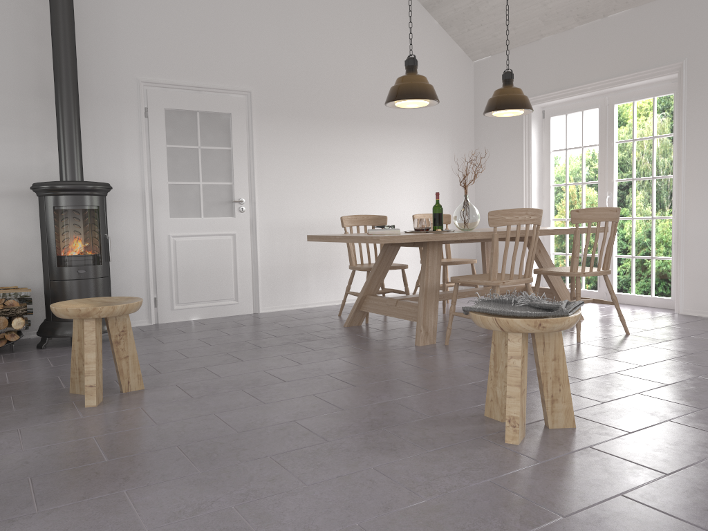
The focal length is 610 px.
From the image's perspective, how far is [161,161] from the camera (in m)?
5.27

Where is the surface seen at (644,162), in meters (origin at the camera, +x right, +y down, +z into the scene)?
(2.64, -0.94, 5.57)

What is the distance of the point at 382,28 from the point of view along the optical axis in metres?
6.38

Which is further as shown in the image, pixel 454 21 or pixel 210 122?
pixel 454 21

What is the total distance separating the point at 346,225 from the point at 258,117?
1.34 metres

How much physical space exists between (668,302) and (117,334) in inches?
182

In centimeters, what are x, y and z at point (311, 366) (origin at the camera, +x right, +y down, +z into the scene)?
(-25, 60, 361)

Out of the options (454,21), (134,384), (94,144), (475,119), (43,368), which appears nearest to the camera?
(134,384)

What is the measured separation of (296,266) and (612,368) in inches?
131

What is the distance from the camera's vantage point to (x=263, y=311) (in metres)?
5.83

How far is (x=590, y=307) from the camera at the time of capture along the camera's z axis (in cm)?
564

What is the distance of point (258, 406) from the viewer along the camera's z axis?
9.34 ft

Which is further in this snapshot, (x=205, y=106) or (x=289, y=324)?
(x=205, y=106)

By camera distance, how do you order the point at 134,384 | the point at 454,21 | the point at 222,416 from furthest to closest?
the point at 454,21
the point at 134,384
the point at 222,416

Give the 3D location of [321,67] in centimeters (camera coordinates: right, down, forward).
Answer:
(-32, -195, 603)

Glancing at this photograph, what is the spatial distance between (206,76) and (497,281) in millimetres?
3267

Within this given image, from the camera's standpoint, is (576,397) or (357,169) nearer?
(576,397)

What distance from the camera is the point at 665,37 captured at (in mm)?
5121

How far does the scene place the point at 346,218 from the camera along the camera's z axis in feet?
17.9

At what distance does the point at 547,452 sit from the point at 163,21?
4.69 metres

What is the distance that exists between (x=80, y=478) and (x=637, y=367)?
283cm

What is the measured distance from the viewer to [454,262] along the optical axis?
218 inches

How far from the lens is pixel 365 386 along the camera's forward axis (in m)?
3.16
